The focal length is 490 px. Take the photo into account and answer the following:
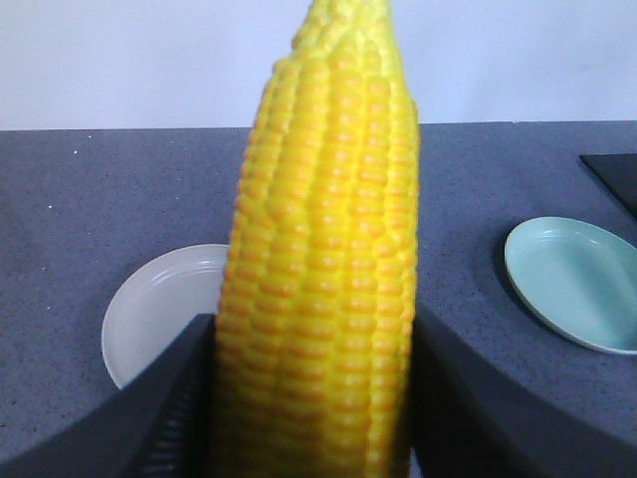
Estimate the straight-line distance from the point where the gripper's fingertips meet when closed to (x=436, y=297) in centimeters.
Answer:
46.5

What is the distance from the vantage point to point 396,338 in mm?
97

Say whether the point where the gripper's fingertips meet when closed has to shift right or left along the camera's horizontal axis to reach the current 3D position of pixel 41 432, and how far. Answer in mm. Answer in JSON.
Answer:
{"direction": "left", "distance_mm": 222}

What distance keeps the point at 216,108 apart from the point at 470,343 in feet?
1.529

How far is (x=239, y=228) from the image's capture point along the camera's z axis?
102 millimetres

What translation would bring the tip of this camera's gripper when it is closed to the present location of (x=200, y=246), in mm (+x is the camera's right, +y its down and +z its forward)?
(-121, 0, 423)

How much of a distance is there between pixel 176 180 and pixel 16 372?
291 millimetres

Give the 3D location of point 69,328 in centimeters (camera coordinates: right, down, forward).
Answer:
(-23.4, 10.6, 48.1)

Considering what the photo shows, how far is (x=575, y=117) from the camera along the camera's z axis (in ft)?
2.900

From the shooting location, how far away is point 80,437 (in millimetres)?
69

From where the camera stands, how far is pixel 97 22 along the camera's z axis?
603 mm

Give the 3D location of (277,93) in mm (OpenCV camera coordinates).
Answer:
(-7, -27, 105)

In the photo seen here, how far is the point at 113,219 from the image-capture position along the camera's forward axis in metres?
0.587

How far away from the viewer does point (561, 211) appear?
0.697 m

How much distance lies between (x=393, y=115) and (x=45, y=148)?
2.196ft

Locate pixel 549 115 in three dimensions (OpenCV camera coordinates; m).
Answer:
(0.419, -0.182, 0.867)

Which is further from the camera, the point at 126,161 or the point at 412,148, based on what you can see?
the point at 126,161

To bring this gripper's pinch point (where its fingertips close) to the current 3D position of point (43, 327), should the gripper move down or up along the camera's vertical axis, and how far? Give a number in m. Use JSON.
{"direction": "down", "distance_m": 0.074}

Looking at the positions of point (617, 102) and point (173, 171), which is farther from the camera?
point (617, 102)

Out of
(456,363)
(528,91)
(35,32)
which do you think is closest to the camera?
(456,363)

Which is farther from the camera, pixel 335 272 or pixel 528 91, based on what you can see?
pixel 528 91

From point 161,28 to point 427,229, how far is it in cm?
42.4

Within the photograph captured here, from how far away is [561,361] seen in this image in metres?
0.518

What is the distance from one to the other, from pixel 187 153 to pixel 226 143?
0.059 m

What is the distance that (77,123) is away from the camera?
2.268 feet

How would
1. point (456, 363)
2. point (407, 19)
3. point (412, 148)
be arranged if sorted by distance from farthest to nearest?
point (407, 19) > point (412, 148) > point (456, 363)

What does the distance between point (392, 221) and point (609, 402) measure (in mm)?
513
